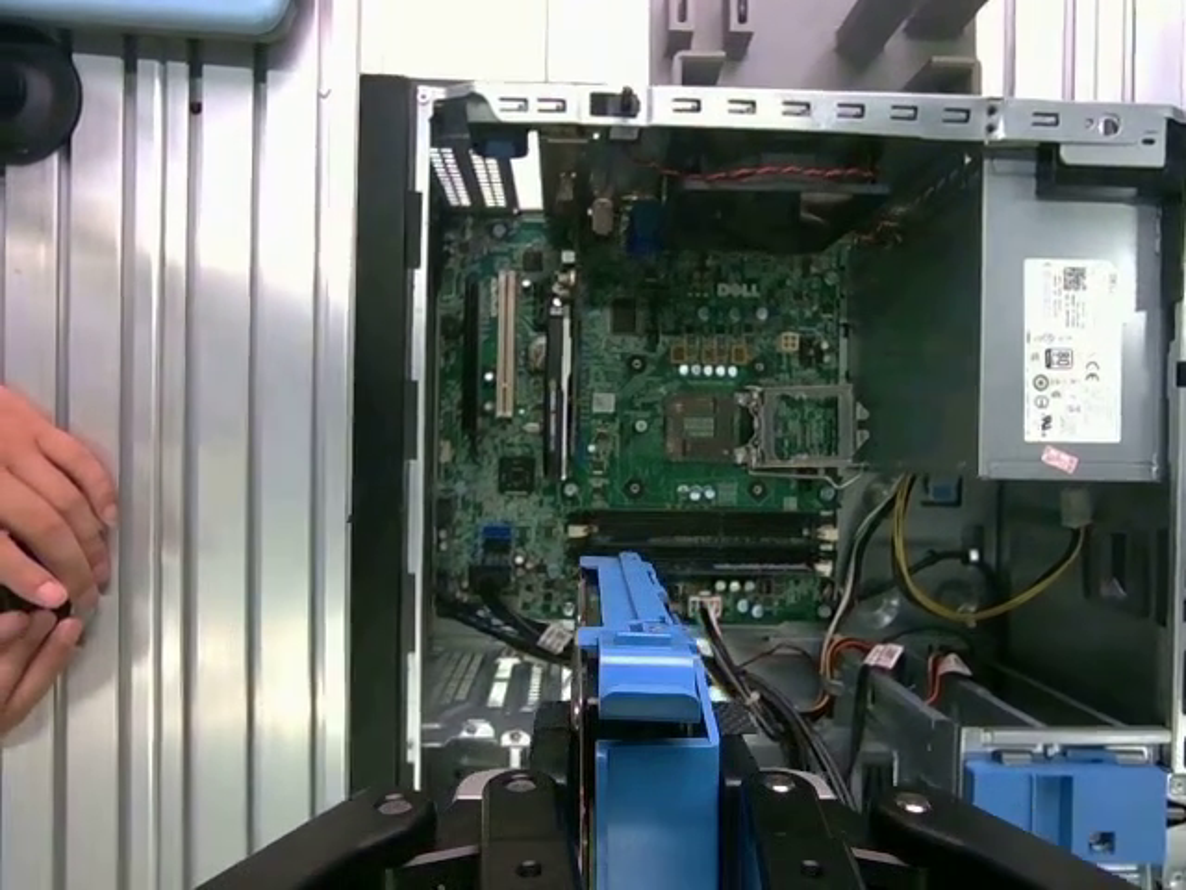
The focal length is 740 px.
* **breadth of the white sticker seen at <1072, 295>:** 4cm.
* **the white sticker seen at <1072, 295> longest dimension:** 8cm.
